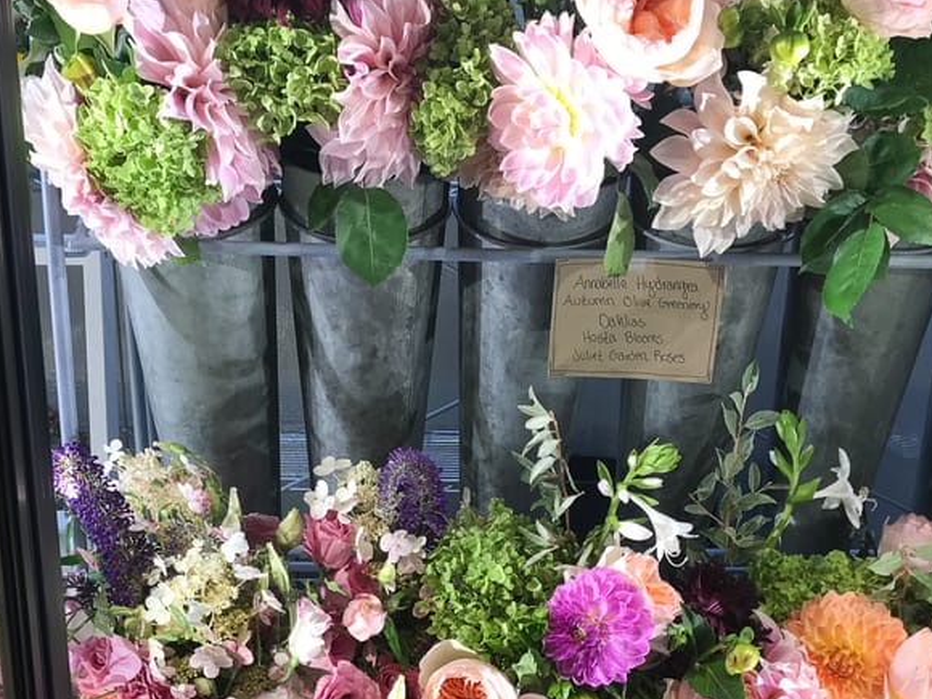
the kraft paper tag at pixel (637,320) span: 10.5 cm
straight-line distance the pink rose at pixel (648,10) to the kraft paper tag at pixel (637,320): 20.4 cm
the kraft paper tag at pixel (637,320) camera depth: 114.8 cm
